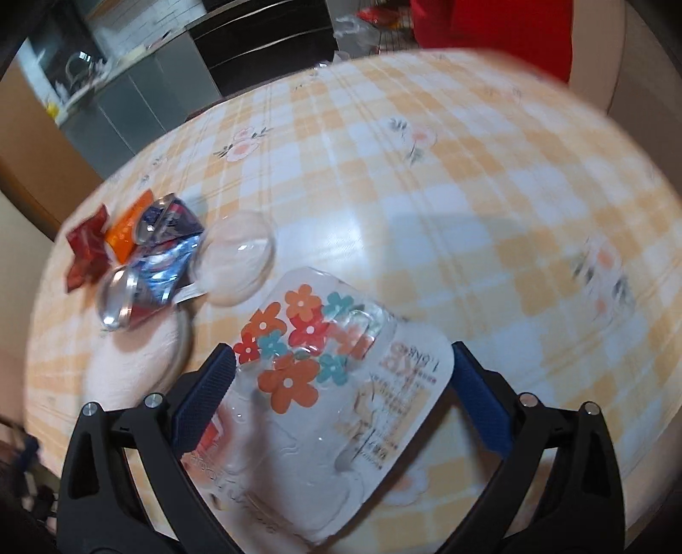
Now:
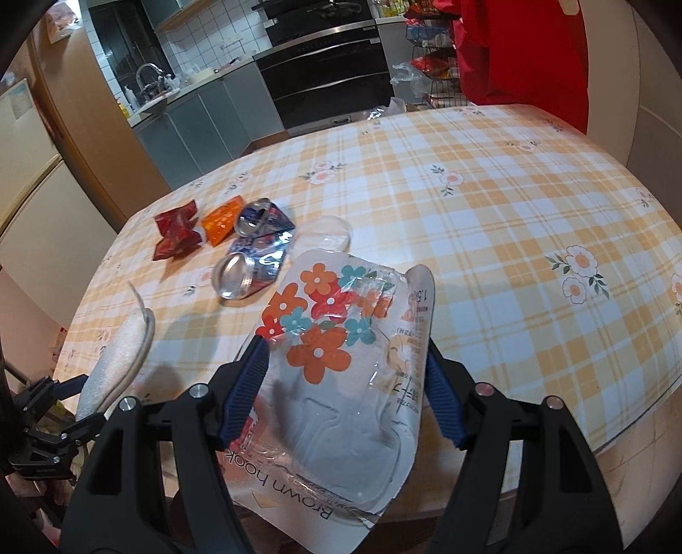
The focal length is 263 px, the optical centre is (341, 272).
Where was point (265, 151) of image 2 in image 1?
[185, 125]
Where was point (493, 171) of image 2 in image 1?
[475, 125]
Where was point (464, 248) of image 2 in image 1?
[451, 248]
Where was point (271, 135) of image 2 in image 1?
[209, 105]
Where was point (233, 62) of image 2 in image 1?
[165, 36]
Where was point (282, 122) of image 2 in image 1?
[220, 91]
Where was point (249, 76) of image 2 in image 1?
[182, 47]
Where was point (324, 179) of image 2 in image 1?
[244, 153]
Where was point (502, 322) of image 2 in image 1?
[514, 372]
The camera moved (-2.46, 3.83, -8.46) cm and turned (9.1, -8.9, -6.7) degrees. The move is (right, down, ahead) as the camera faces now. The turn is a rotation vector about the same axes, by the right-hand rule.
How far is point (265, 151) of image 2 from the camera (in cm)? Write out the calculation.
Same point in image 1: (185, 125)
Lens distortion: too large to triangulate
Estimated depth ≈ 50.8 cm
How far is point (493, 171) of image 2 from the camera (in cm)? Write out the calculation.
Same point in image 1: (475, 125)
Lens distortion: too large to triangulate
Estimated depth ≈ 27.1 cm
